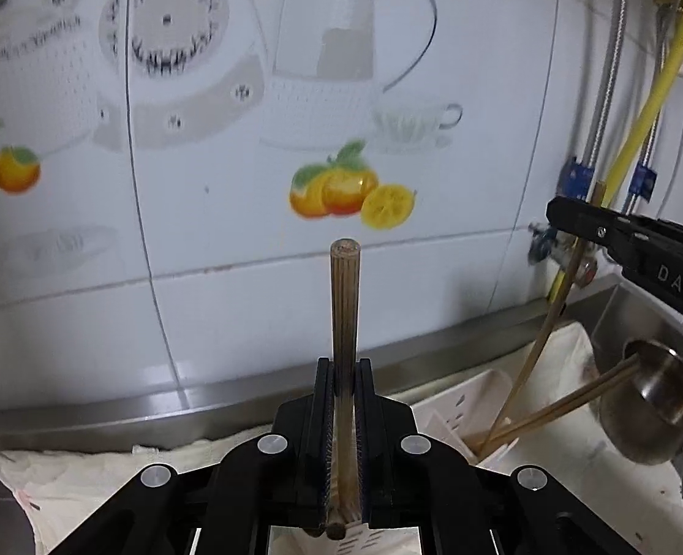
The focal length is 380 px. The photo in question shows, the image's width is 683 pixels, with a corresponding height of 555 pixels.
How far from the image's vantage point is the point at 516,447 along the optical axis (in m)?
0.379

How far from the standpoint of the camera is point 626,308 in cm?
49.1

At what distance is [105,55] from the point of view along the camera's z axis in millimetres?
149

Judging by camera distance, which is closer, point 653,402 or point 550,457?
point 550,457

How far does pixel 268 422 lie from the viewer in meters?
0.312

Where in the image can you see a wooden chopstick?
[345, 308]

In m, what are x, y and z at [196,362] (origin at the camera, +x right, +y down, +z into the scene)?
(-0.117, 0.069, 0.286)

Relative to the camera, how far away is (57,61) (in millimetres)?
137

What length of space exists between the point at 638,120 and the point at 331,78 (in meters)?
0.325

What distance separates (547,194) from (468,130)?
0.467ft

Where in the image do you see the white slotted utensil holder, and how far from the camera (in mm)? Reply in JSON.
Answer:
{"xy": [440, 412], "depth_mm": 287}

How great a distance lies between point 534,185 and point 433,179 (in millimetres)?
130

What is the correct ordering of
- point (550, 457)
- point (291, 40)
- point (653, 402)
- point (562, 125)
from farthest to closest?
1. point (653, 402)
2. point (550, 457)
3. point (562, 125)
4. point (291, 40)

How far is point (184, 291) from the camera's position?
0.817 ft

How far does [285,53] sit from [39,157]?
0.524 feet

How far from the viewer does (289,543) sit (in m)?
0.279

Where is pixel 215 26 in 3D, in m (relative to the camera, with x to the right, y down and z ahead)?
(-0.070, -0.138, 0.167)

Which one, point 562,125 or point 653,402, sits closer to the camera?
point 562,125

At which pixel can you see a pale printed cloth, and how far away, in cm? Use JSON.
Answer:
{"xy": [97, 479], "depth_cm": 23.6}

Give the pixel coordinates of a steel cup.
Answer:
(648,400)

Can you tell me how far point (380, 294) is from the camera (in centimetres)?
32.5
